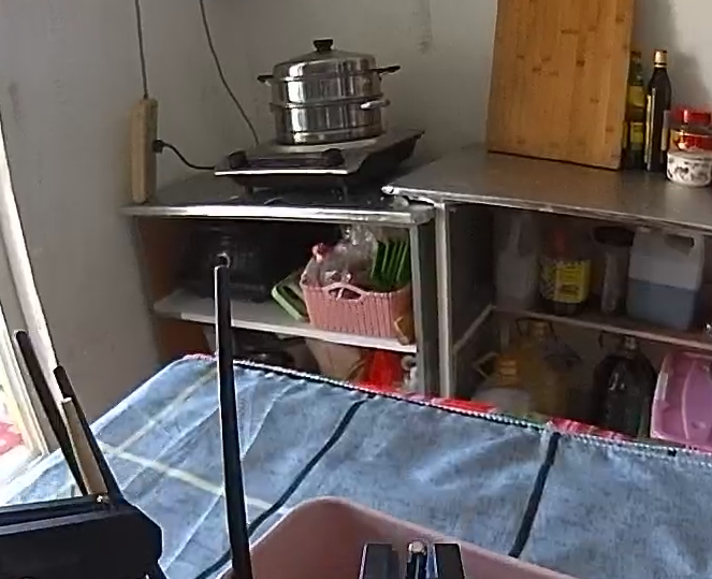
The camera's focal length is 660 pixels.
(1) distance camera the spot at (441, 110)
(Unit: meters)
Solution: 1.55 m
(2) Looking from the camera, how much further away is the spot at (106, 54) than the spot at (436, 567)? (Unit: meters)
Solution: 1.22 m
(3) How far from the camera would you say the spot at (427, 478) is? (Unit: meters)
Solution: 0.44 m
(4) How far into the scene is the spot at (649, 269), counting from the camera? (Unit: meters)
Solution: 1.30 m
(5) depth of the spot at (109, 106)
(Unit: meters)
Solution: 1.36 m
(6) Please tell me the depth of the spot at (289, 379) as seen from the camera. (Unit: meters)
Solution: 0.59 m
(7) distance from the spot at (649, 269) to the spot at (436, 567)? (Unit: meters)
Solution: 1.35 m
